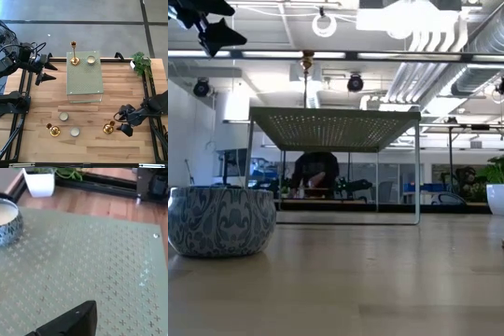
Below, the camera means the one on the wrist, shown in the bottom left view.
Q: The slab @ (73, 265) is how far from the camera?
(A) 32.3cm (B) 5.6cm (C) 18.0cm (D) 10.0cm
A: A
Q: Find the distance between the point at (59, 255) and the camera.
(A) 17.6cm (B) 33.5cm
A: B
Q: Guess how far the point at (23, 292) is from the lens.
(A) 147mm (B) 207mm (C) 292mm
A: C
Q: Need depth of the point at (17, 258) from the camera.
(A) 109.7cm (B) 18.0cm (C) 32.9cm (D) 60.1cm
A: C
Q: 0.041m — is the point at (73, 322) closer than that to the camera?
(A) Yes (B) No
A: B
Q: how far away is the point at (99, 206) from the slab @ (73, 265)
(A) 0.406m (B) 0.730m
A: A
